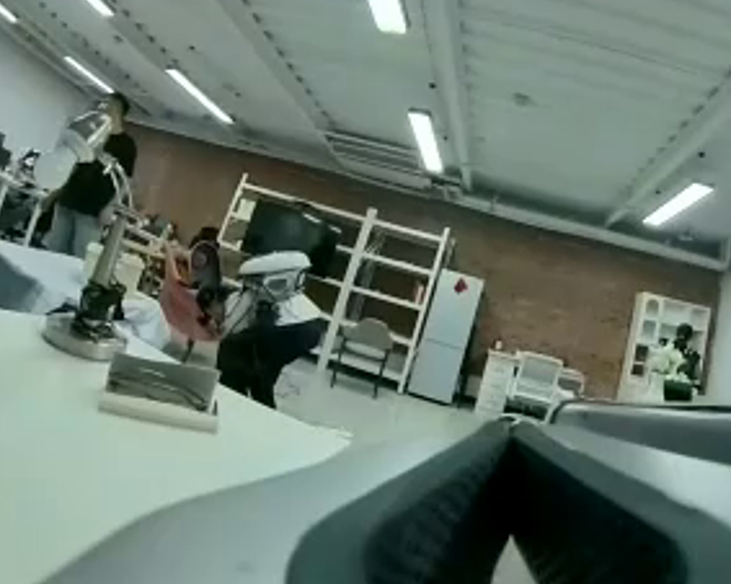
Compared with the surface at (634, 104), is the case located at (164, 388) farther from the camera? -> No.
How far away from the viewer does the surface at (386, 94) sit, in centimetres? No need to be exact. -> 356 centimetres.
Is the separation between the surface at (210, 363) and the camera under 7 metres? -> Yes.
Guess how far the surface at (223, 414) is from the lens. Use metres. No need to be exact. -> 0.65 metres.
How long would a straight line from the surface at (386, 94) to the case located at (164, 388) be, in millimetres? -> 3625 millimetres.
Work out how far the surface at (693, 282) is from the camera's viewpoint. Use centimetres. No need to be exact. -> 363 centimetres.
